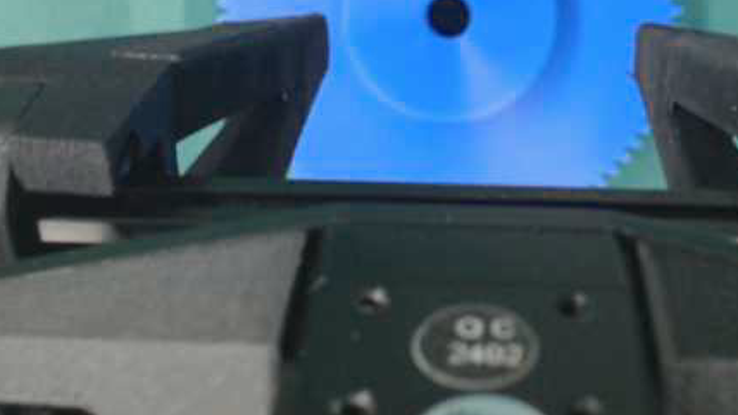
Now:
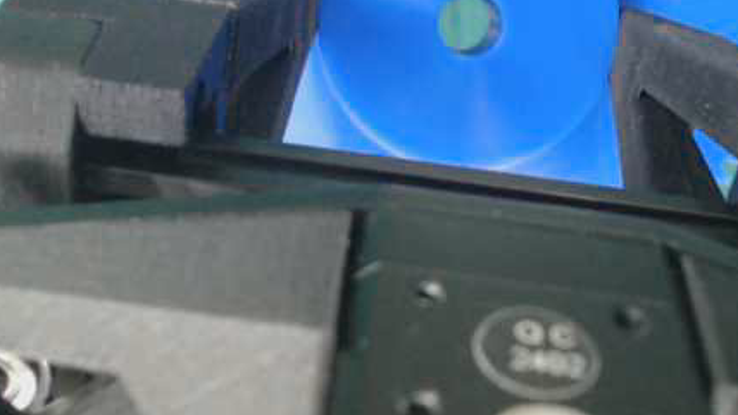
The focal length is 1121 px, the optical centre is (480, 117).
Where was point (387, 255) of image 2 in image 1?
moved
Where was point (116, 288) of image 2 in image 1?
moved
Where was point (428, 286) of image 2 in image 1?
moved
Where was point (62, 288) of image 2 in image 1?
moved
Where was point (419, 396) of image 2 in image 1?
moved
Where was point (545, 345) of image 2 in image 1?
moved
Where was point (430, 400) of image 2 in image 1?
moved
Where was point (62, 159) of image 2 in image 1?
moved
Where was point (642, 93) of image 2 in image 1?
moved
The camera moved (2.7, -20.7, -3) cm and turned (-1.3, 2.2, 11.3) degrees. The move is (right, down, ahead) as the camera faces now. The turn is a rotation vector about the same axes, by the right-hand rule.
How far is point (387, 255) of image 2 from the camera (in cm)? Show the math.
Match in image 1: it moved, so can't triangulate
Estimated depth ≈ 9.4 cm
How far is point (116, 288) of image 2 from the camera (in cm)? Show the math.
Match in image 1: it moved, so can't triangulate
Estimated depth ≈ 8.9 cm
